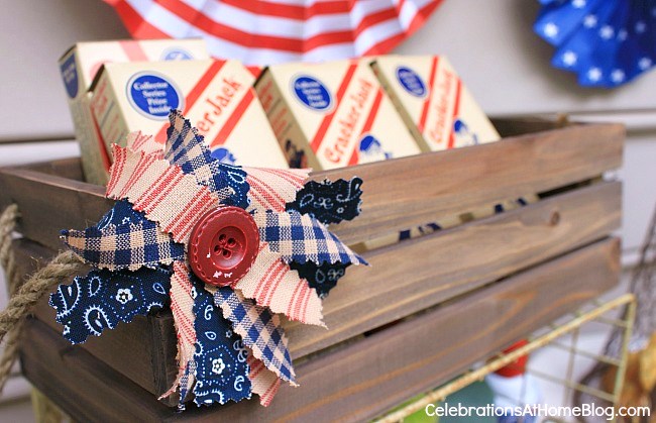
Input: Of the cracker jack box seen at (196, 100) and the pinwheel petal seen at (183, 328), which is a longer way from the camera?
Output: My answer is the cracker jack box.
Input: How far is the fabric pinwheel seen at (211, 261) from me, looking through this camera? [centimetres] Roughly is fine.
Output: 31 cm.
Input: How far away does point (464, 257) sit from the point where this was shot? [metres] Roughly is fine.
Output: Roughly 0.42 m from the viewpoint.
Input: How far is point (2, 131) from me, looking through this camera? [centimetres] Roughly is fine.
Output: 45 cm from the camera.
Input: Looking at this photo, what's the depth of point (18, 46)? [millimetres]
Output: Somewhere near 443 mm.
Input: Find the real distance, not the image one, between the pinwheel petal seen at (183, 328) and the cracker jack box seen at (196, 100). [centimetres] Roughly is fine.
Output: roughly 11 cm
